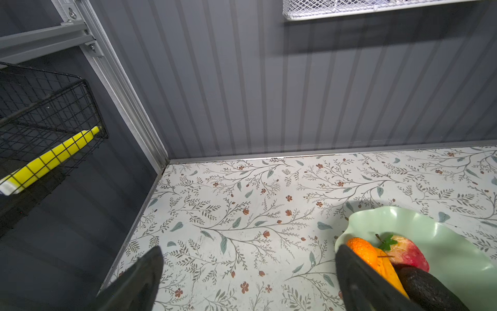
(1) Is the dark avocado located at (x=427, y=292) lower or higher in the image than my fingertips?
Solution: In the image, the dark avocado located at (x=427, y=292) appears lower than the fingertips.
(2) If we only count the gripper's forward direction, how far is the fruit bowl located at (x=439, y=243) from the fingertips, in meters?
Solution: 0.143 meters forward.
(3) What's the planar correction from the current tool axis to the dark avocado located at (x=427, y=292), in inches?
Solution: The sideways and vertical offset from the gripper's axis to the dark avocado located at (x=427, y=292) is 10.5 inches to the right and 7.8 inches down.
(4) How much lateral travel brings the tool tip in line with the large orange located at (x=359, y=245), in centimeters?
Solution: Looks like 18.3 centimeters to the right.
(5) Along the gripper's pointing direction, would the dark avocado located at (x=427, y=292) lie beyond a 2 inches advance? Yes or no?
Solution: Yes
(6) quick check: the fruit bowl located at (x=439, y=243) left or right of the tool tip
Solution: That's right.
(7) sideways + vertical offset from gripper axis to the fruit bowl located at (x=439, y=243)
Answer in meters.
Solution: In gripper coordinates, pointing the fingers straight at the fruit bowl located at (x=439, y=243) calls for a shift of 0.338 meters to the right and 0.179 meters down.
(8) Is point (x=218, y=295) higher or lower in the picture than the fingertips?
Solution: In the picture, point (x=218, y=295) appears lower than the fingertips.
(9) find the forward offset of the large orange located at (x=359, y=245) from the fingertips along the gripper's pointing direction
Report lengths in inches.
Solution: About 5.0 inches along the axis.
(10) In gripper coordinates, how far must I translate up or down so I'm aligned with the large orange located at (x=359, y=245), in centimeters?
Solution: The gripper's vertical error to the large orange located at (x=359, y=245), expressed in its own frame, is 16.1 centimeters down.
